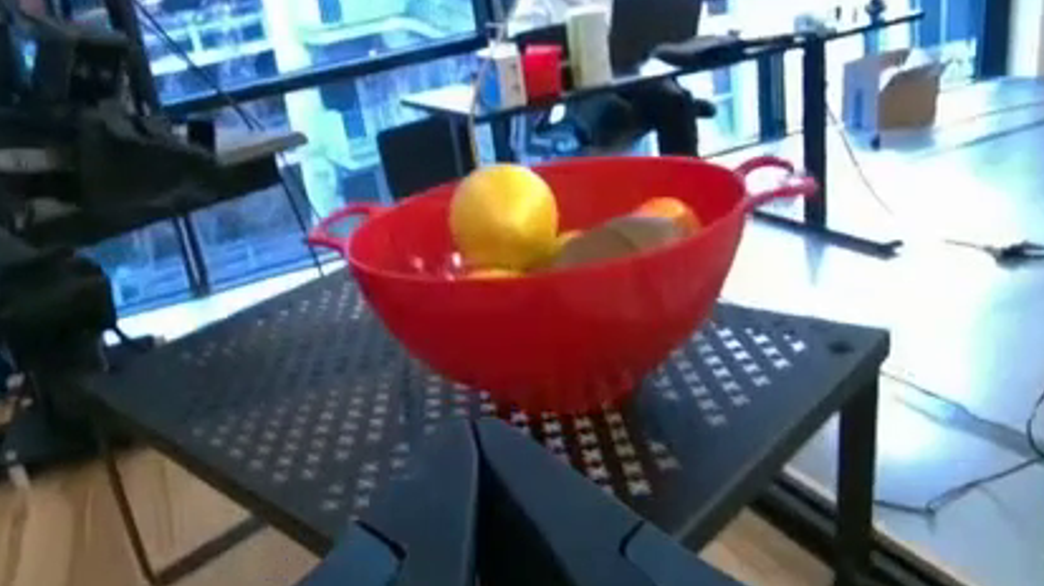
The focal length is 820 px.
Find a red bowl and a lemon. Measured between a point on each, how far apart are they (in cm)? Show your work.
Red bowl: at (554, 337), depth ≈ 26.0 cm
Lemon: at (504, 205), depth ≈ 31.4 cm
Offset in the image plane ≈ 4.9 cm
Depth offset = 31.4 - 26.0 = 5.4 cm
Straight-line distance = sqrt(offset in the image plane^2 + depth offset^2) = sqrt(4.9^2 + 5.4^2) = 7.3 cm
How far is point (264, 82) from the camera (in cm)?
359.8
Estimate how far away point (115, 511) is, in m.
0.567
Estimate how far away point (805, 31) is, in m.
2.566
